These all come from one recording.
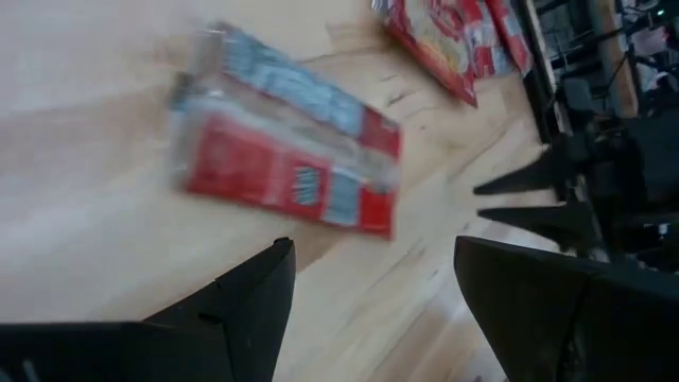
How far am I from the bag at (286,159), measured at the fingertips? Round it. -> 13 cm
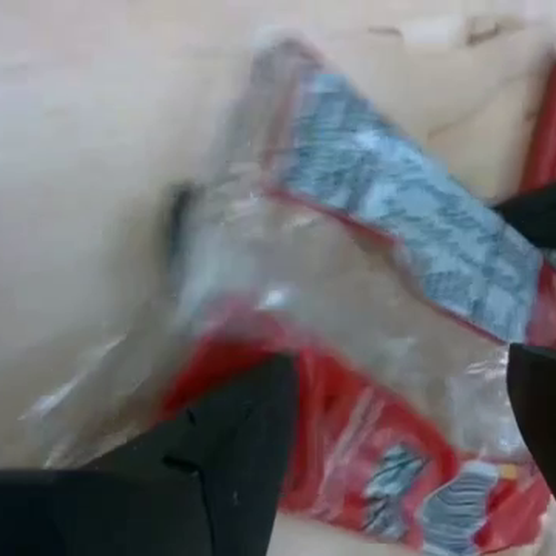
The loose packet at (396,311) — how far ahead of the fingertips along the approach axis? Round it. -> 3 cm
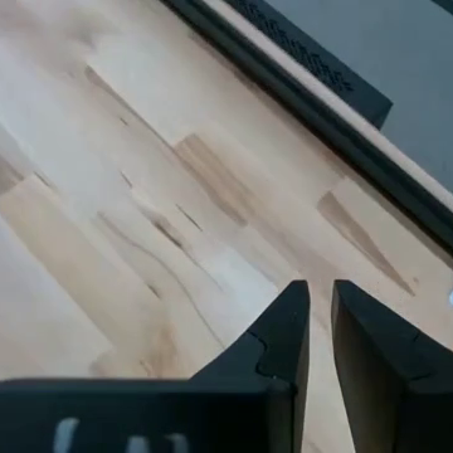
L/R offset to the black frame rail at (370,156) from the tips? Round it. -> 6 cm right
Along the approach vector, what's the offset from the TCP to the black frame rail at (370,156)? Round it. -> 24 cm
